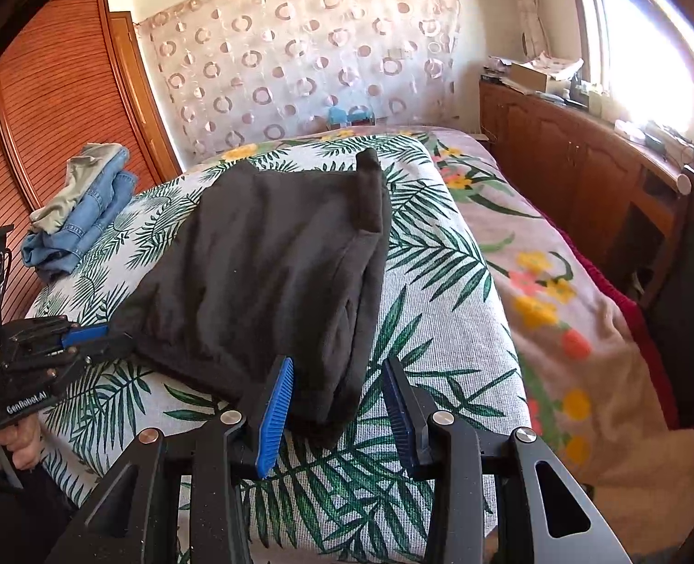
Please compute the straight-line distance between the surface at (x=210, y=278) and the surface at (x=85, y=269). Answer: 26.1 centimetres.
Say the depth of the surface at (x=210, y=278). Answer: 18.2 centimetres.
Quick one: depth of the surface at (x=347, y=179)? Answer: 25.0 centimetres.
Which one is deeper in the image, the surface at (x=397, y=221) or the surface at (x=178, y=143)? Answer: The surface at (x=178, y=143).
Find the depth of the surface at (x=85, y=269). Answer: 27.4 centimetres.
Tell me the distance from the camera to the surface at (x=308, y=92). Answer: 184.4 centimetres.
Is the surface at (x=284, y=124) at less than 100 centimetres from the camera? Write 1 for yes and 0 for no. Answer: 0
